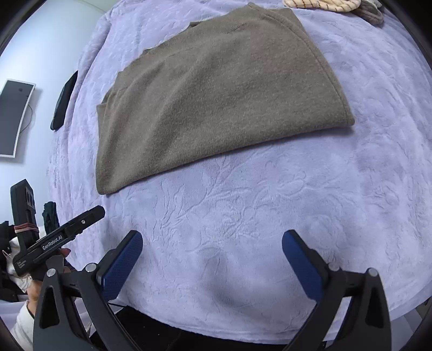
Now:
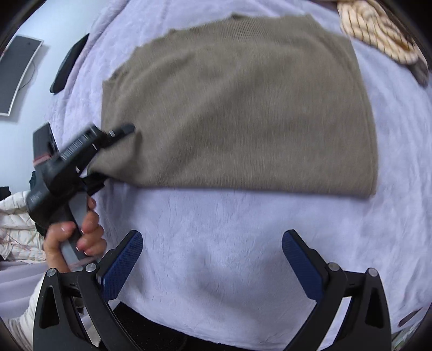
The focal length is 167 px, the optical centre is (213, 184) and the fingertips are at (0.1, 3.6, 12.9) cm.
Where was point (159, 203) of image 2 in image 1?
[154, 190]
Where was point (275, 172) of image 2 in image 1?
[244, 127]
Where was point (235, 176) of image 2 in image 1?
[210, 142]
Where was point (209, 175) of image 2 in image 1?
[189, 148]
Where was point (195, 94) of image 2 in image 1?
[168, 91]
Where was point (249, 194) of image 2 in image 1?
[229, 156]
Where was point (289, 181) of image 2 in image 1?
[259, 130]
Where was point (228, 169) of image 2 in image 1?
[203, 138]
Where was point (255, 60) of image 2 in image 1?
[210, 51]
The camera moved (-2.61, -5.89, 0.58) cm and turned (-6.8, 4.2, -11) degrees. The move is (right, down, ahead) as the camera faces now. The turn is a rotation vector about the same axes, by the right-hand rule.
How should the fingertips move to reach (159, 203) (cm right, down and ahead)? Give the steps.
In image 1: (154, 190)
Lens distortion: small
Without the rotation = (154, 190) rotated by (6.8, -4.2, 11) degrees = (141, 157)
Parallax in y = 157 - 203 = -46 px
Pixels from centre = 157 - 184 = -27 px
Depth = (focal length · move down - pixels from centre · move ahead) / parallax = (167 · (-5.89) - (-27) · 0.58) / (-46) = (-983.63 - (-15.66)) / (-46) = -967.97 / (-46) = 21.0 cm
Right of the camera ≈ -7.0 cm
Down from the camera ≈ 2.5 cm
Offset = (right, down, depth) - fingertips = (-7.0, 2.5, 21.0) - (0.1, 3.6, 12.9) = (-7.1, -1.1, 8.1) cm
Would closing now pinch that exact spot? no
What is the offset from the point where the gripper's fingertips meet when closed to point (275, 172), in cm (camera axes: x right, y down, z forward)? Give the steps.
In image 1: (244, 127)
Lens distortion: small
Without the rotation = (244, 127) rotated by (6.8, -4.2, 11) degrees = (245, 111)
Parallax in y = 111 - 172 = -61 px
Pixels from centre = 111 - 184 = -73 px
Depth = (focal length · move down - pixels from centre · move ahead) / parallax = (167 · (-5.89) - (-73) · 0.58) / (-61) = (-983.63 - (-42.34)) / (-61) = -941.29 / (-61) = 15.4 cm
Right of the camera ≈ 6.0 cm
Down from the camera ≈ -1.1 cm
Offset = (right, down, depth) - fingertips = (6.0, -1.1, 15.4) - (0.1, 3.6, 12.9) = (5.9, -4.7, 2.5) cm
Would closing now pinch that exact spot? no
